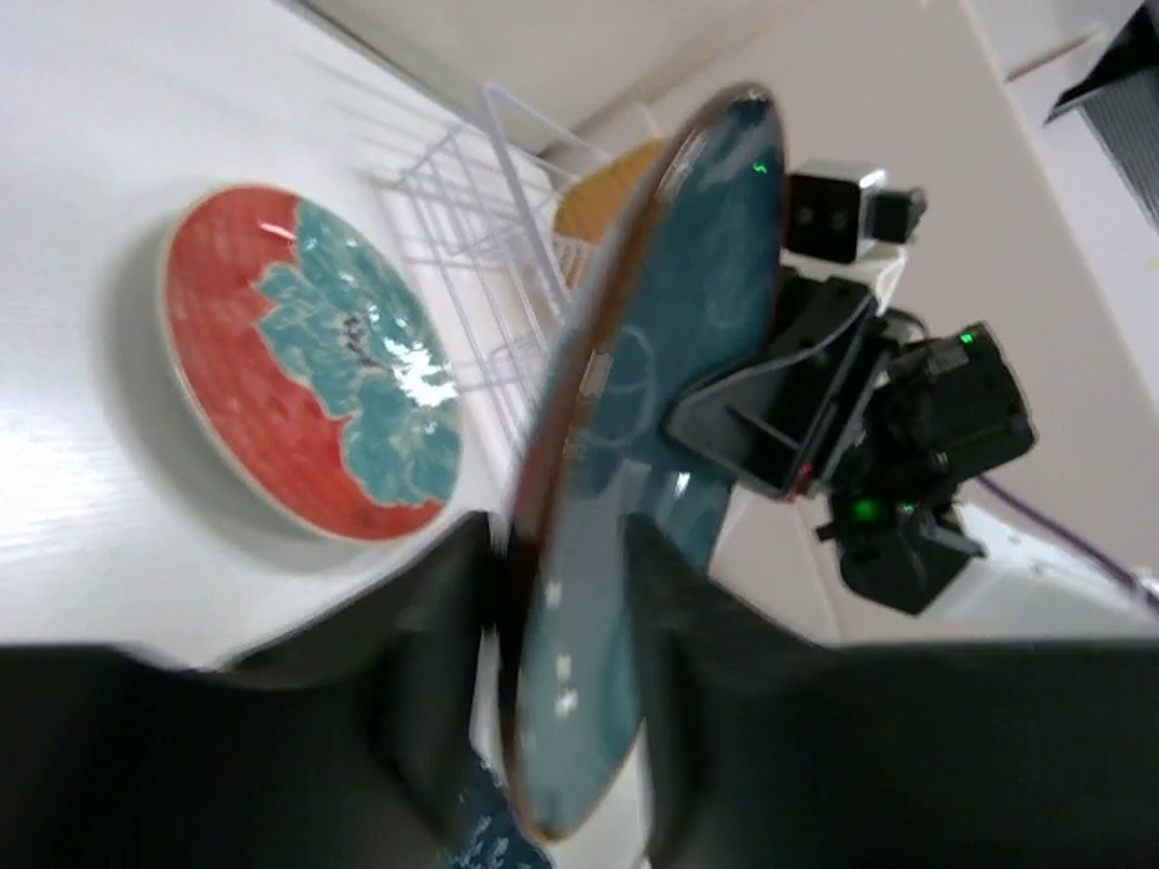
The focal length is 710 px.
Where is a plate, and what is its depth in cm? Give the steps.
Pixel: (312, 366)
Opposite edges: (192, 206), (429, 522)
Apparent size = √((429 − 192)² + (522 − 206)²) = 395 px
Actual size ≈ 20.8 cm
Distance from the camera = focal length × actual size ÷ apparent size = 710 × 20.8 ÷ 395 = 37.4 cm
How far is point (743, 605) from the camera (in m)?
0.09
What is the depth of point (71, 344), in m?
0.29
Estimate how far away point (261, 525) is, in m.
0.35
